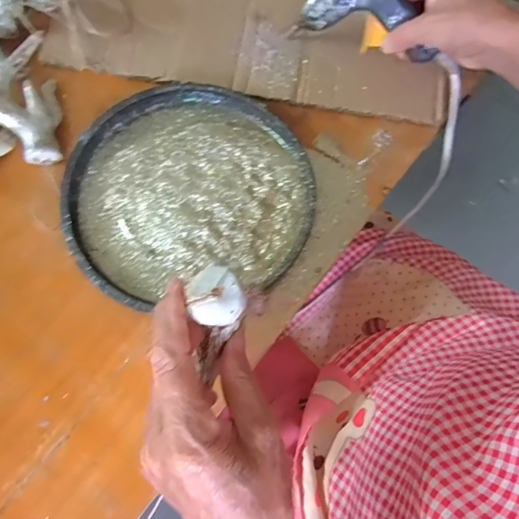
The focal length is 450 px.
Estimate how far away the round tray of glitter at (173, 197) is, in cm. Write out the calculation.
Endpoints: (60, 197), (317, 197)
Actual span ~ 24.4 cm
Span in pixels = 317 - 60 = 257 px
Distance = focal length * actual span / span in pixels = 450 * 24.4 / 257 = 42.7 cm
